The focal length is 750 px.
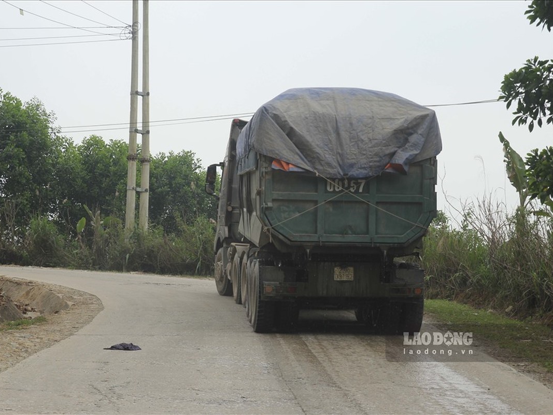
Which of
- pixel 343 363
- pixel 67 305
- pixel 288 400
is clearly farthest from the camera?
pixel 67 305

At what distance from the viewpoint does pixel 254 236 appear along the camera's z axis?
469 inches

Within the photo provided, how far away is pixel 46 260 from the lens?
100 ft

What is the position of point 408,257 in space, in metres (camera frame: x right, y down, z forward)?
(2.28, 0.86, 13.01)

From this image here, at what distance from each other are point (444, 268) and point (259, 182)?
7986mm

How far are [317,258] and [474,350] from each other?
259cm

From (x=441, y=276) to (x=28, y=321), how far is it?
31.2ft

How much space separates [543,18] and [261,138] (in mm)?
4137

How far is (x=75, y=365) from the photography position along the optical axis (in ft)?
27.9

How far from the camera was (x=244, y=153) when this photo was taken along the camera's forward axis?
1268cm

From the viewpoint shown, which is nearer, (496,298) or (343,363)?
(343,363)

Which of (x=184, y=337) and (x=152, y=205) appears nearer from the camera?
(x=184, y=337)

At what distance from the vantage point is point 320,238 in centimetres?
1068

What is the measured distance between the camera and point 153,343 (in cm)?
1028

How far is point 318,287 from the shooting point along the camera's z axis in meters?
11.1

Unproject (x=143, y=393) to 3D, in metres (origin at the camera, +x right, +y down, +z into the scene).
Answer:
(-1.28, 1.79, 7.22)

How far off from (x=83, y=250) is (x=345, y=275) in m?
20.9

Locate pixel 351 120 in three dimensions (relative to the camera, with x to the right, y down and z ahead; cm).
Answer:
(112, -131, 1123)

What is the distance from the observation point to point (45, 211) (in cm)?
3755

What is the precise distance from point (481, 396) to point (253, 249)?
6.12 meters

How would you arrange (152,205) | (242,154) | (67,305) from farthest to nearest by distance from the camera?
(152,205) → (67,305) → (242,154)

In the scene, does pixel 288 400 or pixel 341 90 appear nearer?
pixel 288 400

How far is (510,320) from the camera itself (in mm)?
13247
